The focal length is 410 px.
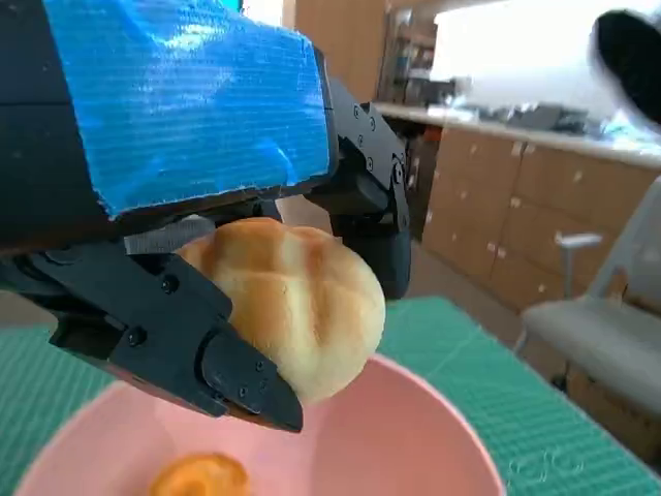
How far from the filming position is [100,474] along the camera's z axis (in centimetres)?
18.5

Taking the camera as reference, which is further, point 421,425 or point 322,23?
point 322,23

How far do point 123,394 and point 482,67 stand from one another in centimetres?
268.1

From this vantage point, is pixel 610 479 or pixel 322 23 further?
pixel 322 23

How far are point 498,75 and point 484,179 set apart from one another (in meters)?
0.727

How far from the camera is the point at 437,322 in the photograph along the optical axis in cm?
48.6

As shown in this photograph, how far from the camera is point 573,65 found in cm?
186.7

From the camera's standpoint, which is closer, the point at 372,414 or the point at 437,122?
the point at 372,414

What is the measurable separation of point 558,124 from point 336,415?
1.994 m

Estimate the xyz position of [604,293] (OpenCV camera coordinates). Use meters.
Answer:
(0.844, 0.133, 1.230)

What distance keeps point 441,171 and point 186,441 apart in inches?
90.36

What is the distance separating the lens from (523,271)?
178.5cm

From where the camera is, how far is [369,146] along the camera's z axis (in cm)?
11.9

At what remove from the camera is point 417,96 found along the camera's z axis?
289.0 centimetres

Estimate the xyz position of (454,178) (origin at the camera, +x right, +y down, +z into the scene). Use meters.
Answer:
(0.687, -0.395, 2.212)

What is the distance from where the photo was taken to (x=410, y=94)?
297.0 centimetres

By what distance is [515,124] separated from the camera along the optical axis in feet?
6.493
